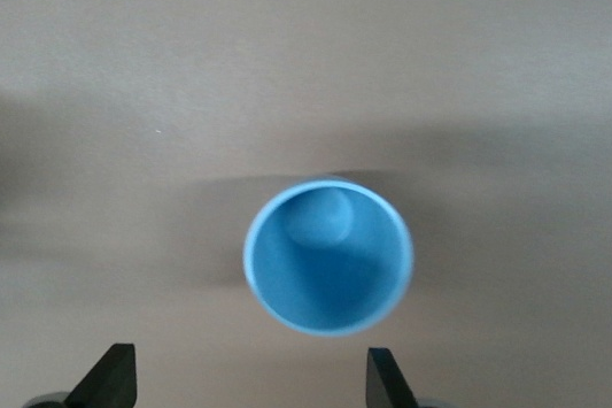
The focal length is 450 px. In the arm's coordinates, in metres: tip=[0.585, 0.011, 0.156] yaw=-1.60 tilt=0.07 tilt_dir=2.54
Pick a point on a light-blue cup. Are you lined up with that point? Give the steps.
Light-blue cup: pixel (327, 255)
Where the gripper would land: (273, 262)
Gap right in the picture ≈ 0.038 m
Gap up in the picture ≈ 0.007 m
Picture right, in the arm's axes = (cos(yaw), sin(yaw)) = (cos(-1.60), sin(-1.60)) = (-0.029, -1.000)
Picture up, in the arm's axes = (-sin(yaw), cos(yaw)) = (1.000, -0.029)
Move = gap right × picture right + gap up × picture up = 0.038 × (-0.029, -1.000) + 0.007 × (1.000, -0.029) = (0.006, -0.038) m
Goal = tip + move = (0.585, 0.011) + (0.006, -0.038) = (0.591, -0.027) m
Distance to move = √(0.006² + (-0.038)²) = 0.038 m
Lined up (within 0.02 m)? 0.038 ≥ 0.02, so no
